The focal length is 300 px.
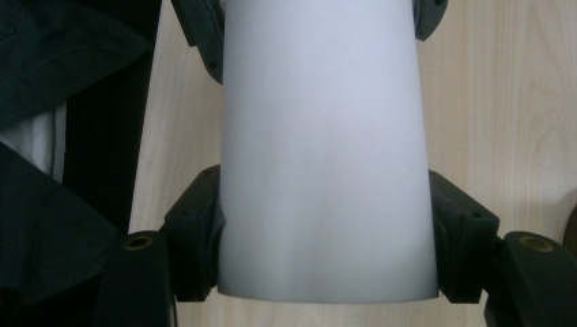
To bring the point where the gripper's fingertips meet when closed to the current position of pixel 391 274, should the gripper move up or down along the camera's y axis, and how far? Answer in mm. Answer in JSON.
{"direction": "down", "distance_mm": 18}

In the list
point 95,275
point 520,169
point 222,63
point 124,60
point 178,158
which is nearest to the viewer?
point 222,63

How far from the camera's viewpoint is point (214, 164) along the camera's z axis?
0.157 m

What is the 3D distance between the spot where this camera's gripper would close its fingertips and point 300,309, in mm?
87

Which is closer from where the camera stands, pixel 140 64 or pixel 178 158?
pixel 178 158

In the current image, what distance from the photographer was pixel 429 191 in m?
0.077

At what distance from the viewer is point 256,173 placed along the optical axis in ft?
0.228

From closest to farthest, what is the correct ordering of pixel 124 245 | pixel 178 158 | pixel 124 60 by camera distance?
pixel 124 245 < pixel 178 158 < pixel 124 60

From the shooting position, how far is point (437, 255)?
76 millimetres

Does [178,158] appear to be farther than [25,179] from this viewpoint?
No

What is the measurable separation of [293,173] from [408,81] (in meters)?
0.038

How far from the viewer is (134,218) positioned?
14.7 cm

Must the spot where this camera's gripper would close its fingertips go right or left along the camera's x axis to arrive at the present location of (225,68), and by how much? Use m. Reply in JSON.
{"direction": "left", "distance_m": 0.026}

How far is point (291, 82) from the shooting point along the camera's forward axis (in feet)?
0.224

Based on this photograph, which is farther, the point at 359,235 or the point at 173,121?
the point at 173,121

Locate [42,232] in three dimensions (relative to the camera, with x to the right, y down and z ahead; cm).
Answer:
(-17.9, 5.0, 21.5)

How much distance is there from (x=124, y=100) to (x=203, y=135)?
0.428ft

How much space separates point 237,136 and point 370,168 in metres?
0.033

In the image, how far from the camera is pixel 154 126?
0.500 ft

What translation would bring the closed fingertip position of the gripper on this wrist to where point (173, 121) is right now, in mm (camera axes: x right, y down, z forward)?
(-69, -28, 42)

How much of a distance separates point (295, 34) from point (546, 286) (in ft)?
0.231

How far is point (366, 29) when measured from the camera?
69mm

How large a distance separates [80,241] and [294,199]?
229mm

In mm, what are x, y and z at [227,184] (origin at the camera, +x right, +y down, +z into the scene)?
(-15, 5, 75)

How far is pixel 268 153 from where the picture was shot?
69 mm

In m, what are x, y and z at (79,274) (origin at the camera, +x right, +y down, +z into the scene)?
(-0.155, 0.083, 0.219)
